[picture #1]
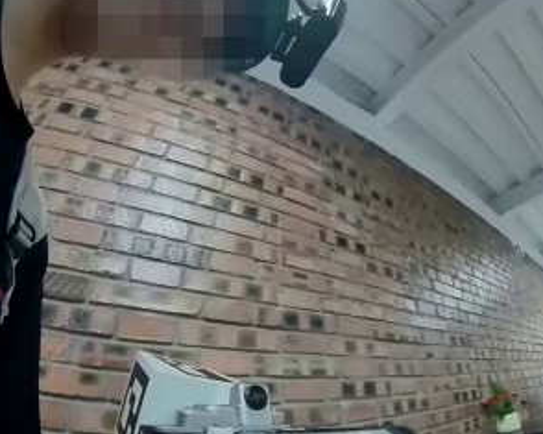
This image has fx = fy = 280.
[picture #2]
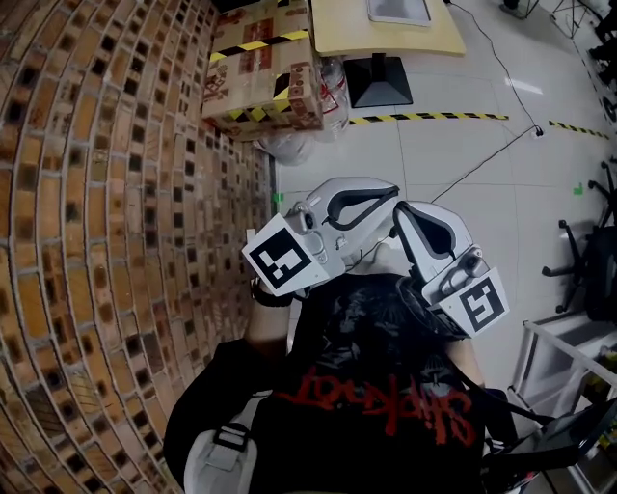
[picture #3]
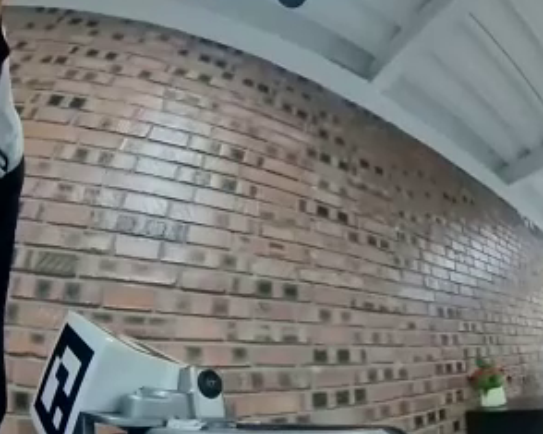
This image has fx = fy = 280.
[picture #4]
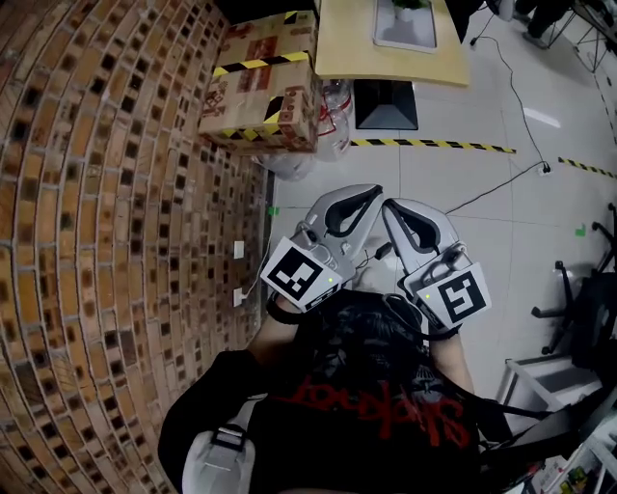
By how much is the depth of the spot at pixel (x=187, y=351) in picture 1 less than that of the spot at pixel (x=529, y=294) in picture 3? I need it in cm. 71.7 cm
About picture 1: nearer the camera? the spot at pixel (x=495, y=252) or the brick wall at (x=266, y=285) the brick wall at (x=266, y=285)
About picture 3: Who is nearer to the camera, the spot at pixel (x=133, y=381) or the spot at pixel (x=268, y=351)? the spot at pixel (x=133, y=381)
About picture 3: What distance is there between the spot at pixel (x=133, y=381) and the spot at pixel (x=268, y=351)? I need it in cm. 61.2 cm
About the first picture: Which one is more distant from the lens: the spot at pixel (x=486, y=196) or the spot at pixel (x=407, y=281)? the spot at pixel (x=486, y=196)
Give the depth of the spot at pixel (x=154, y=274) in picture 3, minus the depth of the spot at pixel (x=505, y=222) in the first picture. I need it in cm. -119.6 cm
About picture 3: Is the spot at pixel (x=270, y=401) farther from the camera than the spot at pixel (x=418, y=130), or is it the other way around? the spot at pixel (x=418, y=130)
